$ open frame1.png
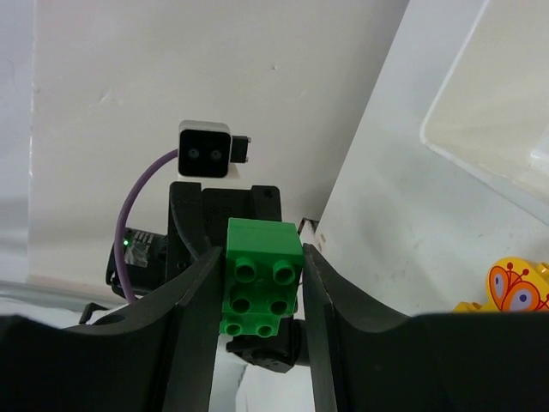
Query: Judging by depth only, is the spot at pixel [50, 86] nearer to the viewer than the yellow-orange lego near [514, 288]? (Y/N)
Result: N
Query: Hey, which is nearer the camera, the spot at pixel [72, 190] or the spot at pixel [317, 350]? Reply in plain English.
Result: The spot at pixel [317, 350] is nearer.
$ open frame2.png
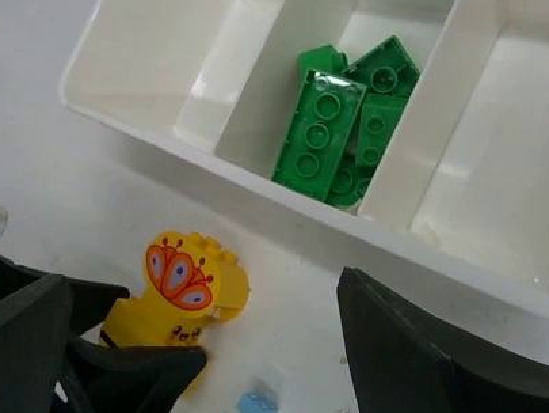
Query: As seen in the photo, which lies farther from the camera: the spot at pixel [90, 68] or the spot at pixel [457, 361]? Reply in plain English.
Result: Looks like the spot at pixel [90, 68].
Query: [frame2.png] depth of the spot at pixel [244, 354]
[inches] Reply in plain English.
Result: Approximately 12.1 inches.
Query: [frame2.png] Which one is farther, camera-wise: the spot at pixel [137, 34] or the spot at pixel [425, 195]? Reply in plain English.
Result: the spot at pixel [137, 34]
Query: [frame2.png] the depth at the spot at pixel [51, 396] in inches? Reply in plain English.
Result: Approximately 5.0 inches.
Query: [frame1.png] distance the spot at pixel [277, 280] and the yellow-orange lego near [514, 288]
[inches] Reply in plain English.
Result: Somewhere around 7.0 inches.
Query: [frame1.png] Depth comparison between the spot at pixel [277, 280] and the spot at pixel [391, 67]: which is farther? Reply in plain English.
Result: The spot at pixel [391, 67] is the more distant one.
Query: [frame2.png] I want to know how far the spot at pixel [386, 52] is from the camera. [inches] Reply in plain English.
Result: Approximately 10.6 inches.
